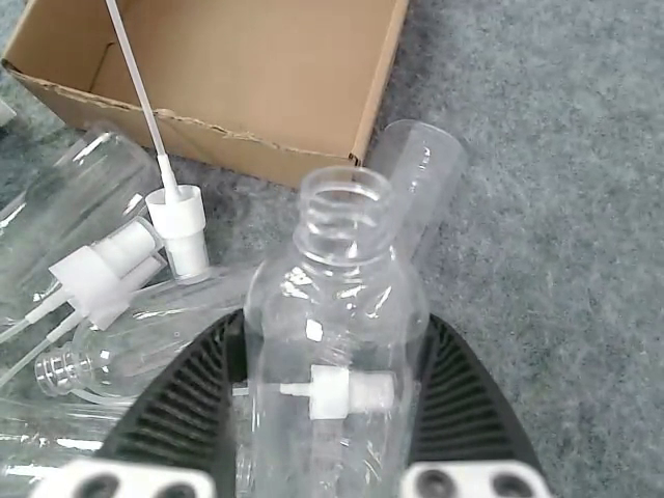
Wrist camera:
- I need to know: is point (x=632, y=407) over 0.11m from the camera?
- Yes.
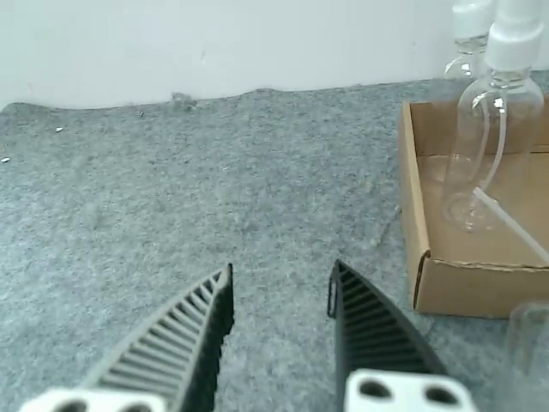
- I need to know: is point (x=305, y=83) over 0.3m from the camera?
- Yes.
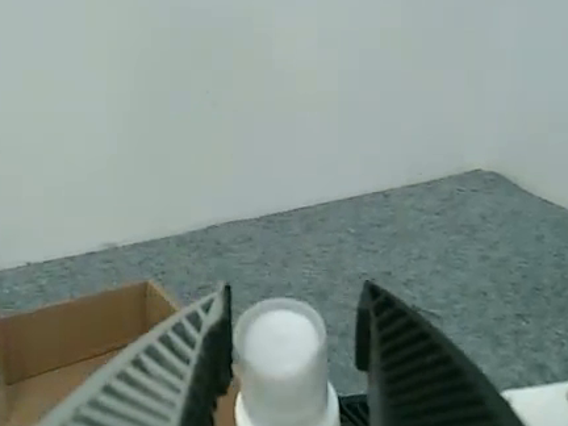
- I need to know: is point (x=452, y=100) over 1m from the camera?
- No.
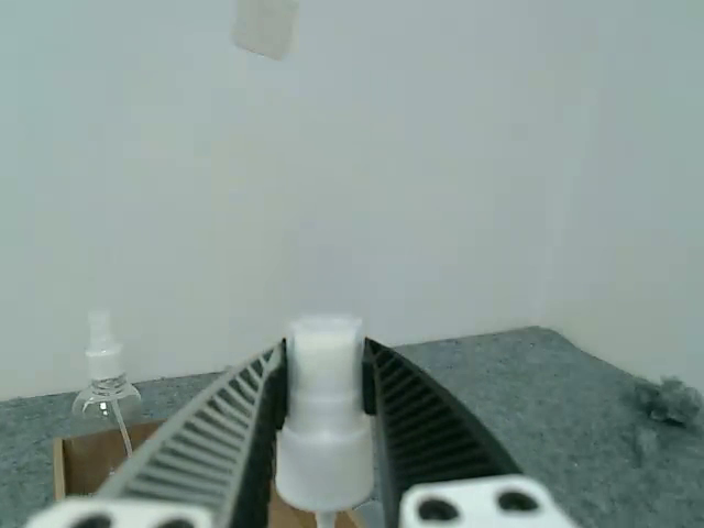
- I need to know: is point (x=394, y=387) over 0.19m from the camera?
- No.
